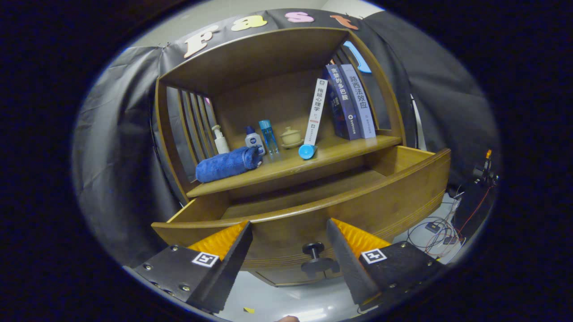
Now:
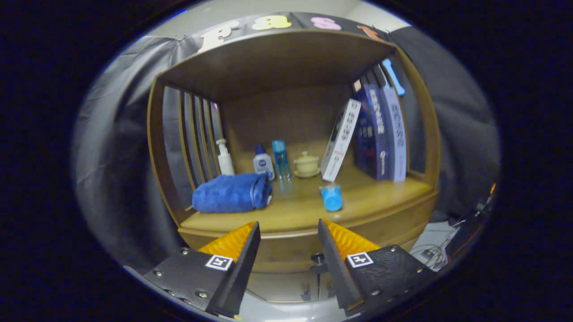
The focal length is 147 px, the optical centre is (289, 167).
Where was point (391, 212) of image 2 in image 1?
[358, 155]
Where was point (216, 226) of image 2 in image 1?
[216, 188]
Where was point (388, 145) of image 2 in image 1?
[354, 109]
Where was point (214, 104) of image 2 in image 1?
[206, 99]
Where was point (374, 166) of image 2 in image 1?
[346, 127]
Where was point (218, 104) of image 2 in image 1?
[210, 98]
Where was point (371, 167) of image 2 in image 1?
[344, 129]
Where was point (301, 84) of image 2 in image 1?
[278, 72]
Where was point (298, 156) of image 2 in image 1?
[283, 131]
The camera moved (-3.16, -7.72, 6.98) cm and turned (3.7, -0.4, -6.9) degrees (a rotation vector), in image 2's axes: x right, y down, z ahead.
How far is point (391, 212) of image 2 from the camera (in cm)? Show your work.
In image 1: (358, 155)
Lens distortion: too large to triangulate
Depth by eye ≈ 18.8 cm
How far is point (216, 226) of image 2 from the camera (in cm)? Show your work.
In image 1: (216, 188)
Lens distortion: too large to triangulate
Depth by eye ≈ 22.6 cm
